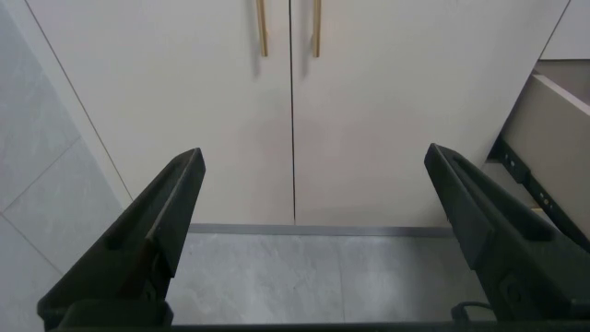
What is the depth value of the spot at pixel [53, 56]? Tell me briefly. -> Depth: 50.9 centimetres.
Assess if the spot at pixel [106, 121] is at a larger distance from the camera than the spot at pixel [188, 24]. -> Yep
closer to camera: the spot at pixel [213, 106] or the spot at pixel [329, 33]? Tell me briefly. -> The spot at pixel [329, 33].
Tell me the distance from the camera to the spot at pixel [552, 173]. Tell me briefly. -> About 50.1 centimetres.
Taking depth into account, what's the distance between the spot at pixel [188, 24] and the spot at pixel [106, 121]? Tell me briefly. -> It's about 27.4 centimetres.
Estimate the true distance between the spot at pixel [53, 56] and the spot at pixel [345, 185]. Tell me briefly. -> Best guess: 62.3 centimetres.
